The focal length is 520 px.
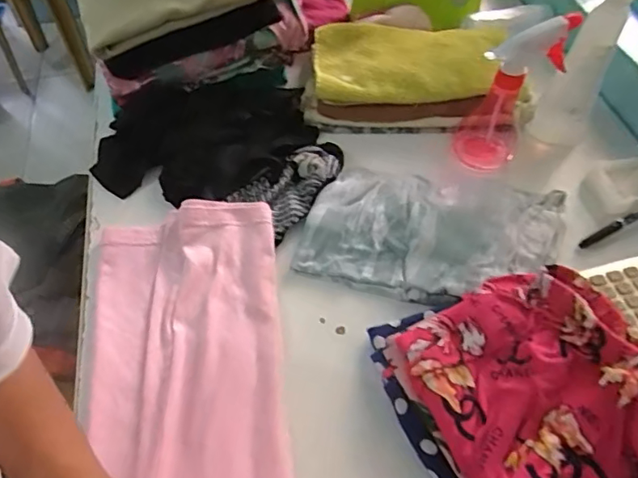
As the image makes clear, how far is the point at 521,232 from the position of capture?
22.83 inches

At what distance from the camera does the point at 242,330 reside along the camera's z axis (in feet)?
1.668

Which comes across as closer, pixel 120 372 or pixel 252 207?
pixel 120 372

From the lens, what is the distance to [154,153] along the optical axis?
2.136 feet

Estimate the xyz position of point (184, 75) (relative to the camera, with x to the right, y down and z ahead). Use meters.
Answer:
(-0.182, -0.220, 0.681)

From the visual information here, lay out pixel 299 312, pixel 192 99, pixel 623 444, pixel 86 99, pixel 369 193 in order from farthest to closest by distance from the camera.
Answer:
pixel 86 99 > pixel 192 99 > pixel 369 193 > pixel 299 312 > pixel 623 444

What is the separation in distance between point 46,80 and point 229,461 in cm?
175.0

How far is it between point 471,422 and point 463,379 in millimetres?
35

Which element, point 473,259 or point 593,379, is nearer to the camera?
point 593,379

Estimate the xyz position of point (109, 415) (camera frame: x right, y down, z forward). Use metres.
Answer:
(-0.200, 0.169, 0.472)

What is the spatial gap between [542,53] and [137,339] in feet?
1.669

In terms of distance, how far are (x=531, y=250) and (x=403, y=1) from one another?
44.0 centimetres

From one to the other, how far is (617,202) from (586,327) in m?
0.245

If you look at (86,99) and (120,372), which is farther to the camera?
(86,99)

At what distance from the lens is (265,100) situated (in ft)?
2.220

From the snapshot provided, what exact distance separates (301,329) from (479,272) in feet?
0.622

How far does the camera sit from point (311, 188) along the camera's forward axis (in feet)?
2.038

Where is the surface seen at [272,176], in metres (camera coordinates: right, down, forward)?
(-0.059, -0.077, 0.632)

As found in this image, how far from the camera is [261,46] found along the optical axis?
2.230ft

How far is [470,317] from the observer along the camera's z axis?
1.552 feet

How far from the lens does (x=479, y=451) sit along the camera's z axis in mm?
420

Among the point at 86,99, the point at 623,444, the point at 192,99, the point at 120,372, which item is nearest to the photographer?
the point at 623,444

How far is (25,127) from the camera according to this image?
5.713ft
